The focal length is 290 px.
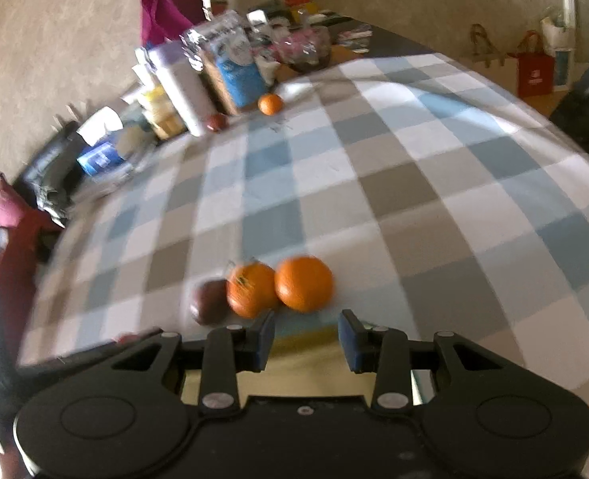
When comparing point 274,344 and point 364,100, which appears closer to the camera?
point 274,344

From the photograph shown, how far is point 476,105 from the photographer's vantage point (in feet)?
0.996

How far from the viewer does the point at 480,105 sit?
11.89 inches

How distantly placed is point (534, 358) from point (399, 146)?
0.249 meters

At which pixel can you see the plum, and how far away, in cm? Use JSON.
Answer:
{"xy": [210, 300], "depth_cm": 21.9}

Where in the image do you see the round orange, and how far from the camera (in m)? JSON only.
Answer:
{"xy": [303, 283], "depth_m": 0.196}

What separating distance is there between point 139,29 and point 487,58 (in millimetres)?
1997

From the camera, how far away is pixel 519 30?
1130 mm

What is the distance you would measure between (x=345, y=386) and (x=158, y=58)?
527 millimetres

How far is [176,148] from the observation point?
516 mm

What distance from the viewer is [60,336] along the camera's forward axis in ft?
1.007

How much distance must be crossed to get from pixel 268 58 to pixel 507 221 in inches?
24.04

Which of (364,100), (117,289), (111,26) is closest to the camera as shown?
(117,289)

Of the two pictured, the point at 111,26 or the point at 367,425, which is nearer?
the point at 367,425

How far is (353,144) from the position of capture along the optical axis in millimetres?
330

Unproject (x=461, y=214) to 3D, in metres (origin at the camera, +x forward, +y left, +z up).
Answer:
(0.221, -0.139, 0.021)

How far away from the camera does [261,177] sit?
348mm

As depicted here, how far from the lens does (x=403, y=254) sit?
21.9 cm

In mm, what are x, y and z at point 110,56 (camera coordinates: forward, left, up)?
(1193, 1041, 1016)
